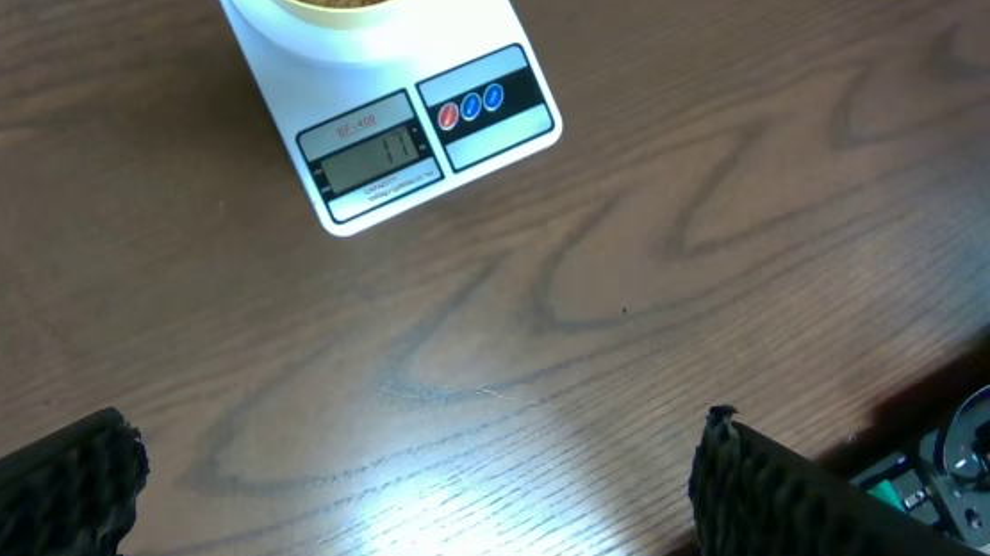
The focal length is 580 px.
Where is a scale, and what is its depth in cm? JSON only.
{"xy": [409, 98], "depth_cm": 32.5}
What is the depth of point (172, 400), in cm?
31.5
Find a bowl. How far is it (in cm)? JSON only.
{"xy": [373, 15], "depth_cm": 27.5}
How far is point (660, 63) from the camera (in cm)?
36.7
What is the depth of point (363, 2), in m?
0.30
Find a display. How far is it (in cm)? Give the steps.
Pixel: (380, 155)
Opposite edges: (327, 178), (413, 141)
Apparent size = √((413 − 327)² + (178 − 141)²) = 94 px
Real size ≈ 5.3 cm
Depth = focal length × real size / apparent size = 580 × 5.3 / 94 = 32.7 cm
